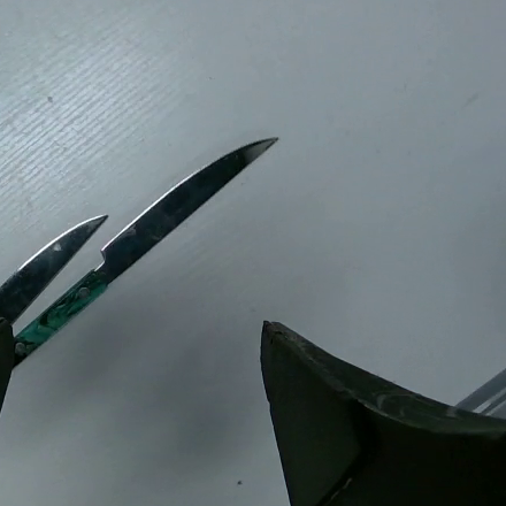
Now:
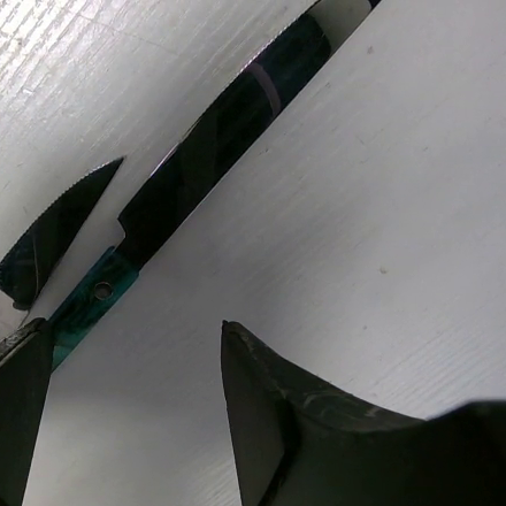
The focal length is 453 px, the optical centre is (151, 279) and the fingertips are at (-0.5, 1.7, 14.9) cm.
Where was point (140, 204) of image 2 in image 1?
[118, 242]
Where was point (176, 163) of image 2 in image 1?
[146, 219]
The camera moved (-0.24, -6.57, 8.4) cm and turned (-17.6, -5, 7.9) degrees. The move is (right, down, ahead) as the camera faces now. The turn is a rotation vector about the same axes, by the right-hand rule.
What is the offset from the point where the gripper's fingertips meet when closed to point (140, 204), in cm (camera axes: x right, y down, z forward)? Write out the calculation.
In image 1: (118, 242)
Lens distortion: small
Without the rotation = (118, 242) rotated by (17.6, 5, -7.9) degrees = (142, 97)
Shift in y = 97 - 204 = -107 px
Pixels from centre = 97 - 279 = -182 px
Depth = (focal length * move down - pixels from centre * move ahead) / shift = (453 * (-6.57) - (-182) * 8.4) / (-107) = (-2976.21 - (-1528.8)) / (-107) = -1447.41 / (-107) = 13.5 cm
Right of the camera = (x - centre x) * depth / focal length = (140 - 151) * 13.5 / 453 = -0.3 cm
Down from the camera = (y - centre y) * depth / focal length = (204 - 279) * 13.5 / 453 = -2.2 cm
From the fingertips = (right, down, depth) - fingertips = (-0.3, -2.2, 13.5) - (-0.5, 1.7, 14.9) = (0.2, -3.9, -1.4) cm
Is that point where the fingertips would close? no
